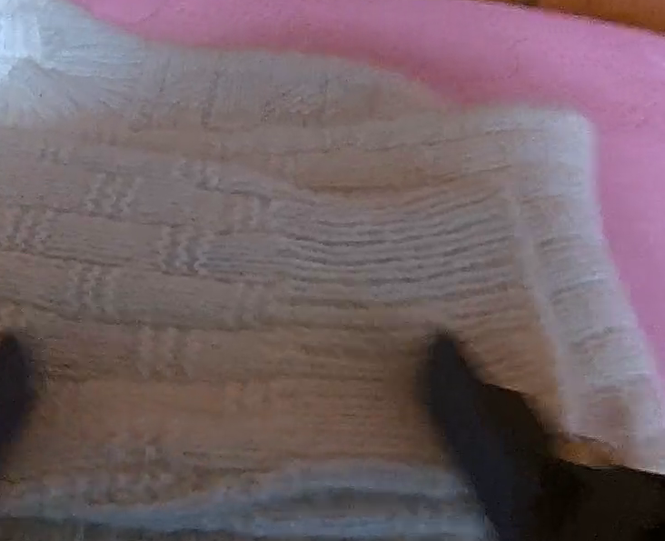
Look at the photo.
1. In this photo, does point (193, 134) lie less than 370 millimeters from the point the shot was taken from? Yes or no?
Yes.
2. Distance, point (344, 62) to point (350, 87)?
18 millimeters.
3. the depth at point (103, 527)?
93 millimeters.
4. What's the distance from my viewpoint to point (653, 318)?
189 millimeters.
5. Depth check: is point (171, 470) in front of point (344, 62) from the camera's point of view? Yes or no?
Yes.
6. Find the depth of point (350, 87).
195 millimeters.
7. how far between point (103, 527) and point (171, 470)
19 millimeters.
